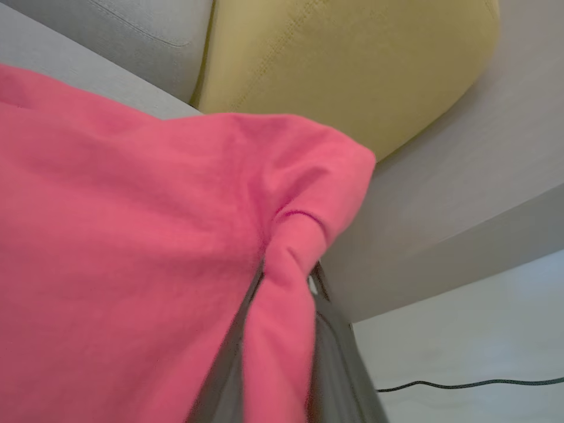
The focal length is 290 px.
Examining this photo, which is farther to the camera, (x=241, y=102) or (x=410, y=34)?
(x=241, y=102)

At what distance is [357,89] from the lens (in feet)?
1.35

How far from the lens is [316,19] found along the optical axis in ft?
1.17

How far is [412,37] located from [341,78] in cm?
9.7

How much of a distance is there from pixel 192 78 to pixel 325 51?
24.5cm

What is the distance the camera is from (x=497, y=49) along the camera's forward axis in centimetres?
44.6

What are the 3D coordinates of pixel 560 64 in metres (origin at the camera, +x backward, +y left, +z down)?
(-0.375, -0.368, -0.195)

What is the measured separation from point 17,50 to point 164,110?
127 mm

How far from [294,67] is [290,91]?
0.03 meters

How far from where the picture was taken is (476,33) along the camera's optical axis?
15.73 inches

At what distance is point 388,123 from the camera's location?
1.516 ft

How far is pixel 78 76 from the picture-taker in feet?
0.88

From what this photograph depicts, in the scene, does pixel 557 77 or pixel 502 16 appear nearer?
pixel 557 77

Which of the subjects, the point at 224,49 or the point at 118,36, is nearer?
the point at 118,36

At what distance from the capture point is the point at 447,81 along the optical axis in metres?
0.43

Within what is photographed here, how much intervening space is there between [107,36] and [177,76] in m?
0.11

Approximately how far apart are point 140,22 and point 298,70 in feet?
0.78

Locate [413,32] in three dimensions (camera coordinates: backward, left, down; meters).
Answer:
(-0.369, -0.164, -0.222)

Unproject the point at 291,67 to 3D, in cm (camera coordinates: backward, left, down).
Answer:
(-39.4, -1.2, -18.8)

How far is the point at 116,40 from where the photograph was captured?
402mm

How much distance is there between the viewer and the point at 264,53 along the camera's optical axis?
396 millimetres
